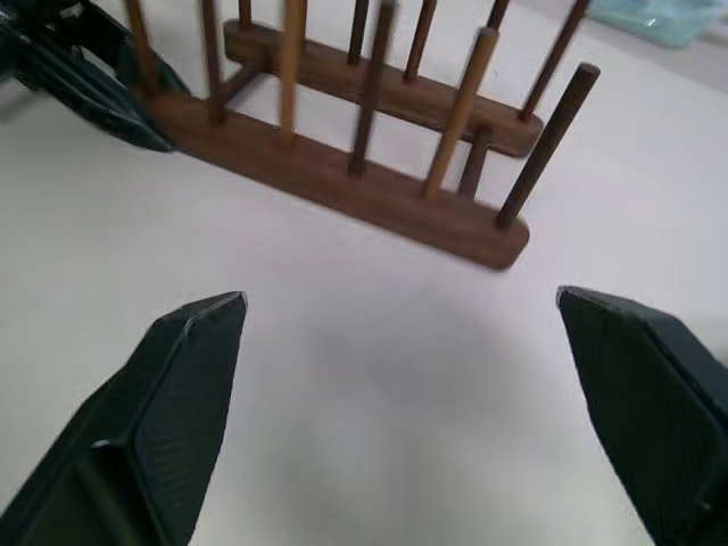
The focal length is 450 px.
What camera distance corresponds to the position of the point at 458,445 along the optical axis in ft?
0.490

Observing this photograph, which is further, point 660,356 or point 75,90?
point 75,90

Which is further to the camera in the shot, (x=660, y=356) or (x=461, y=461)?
(x=461, y=461)

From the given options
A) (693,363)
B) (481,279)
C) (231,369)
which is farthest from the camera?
(481,279)

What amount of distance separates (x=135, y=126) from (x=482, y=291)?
0.588 feet

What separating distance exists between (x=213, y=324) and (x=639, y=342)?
7.4cm

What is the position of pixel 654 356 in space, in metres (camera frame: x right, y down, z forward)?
(0.046, 0.013, 0.069)

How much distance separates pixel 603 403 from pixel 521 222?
0.139 m

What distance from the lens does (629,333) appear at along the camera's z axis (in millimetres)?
77

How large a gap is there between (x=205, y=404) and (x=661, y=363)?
0.243 feet

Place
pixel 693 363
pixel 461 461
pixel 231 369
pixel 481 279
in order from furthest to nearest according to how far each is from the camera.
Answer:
pixel 481 279 → pixel 461 461 → pixel 231 369 → pixel 693 363

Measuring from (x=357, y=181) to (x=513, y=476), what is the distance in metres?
0.136

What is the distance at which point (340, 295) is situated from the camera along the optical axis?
0.186 meters

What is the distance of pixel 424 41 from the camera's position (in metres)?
0.262

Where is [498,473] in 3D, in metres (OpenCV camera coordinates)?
(0.045, 0.065, 0.143)

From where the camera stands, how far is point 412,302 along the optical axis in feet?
0.621

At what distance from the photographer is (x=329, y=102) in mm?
278

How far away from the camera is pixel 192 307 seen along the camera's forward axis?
0.085m

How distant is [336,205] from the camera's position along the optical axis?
0.706 ft

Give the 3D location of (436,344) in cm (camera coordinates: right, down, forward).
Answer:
(3.0, 2.8, 17.6)

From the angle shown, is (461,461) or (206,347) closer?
(206,347)

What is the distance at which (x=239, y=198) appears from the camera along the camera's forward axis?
212 mm

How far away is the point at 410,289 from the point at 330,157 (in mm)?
75
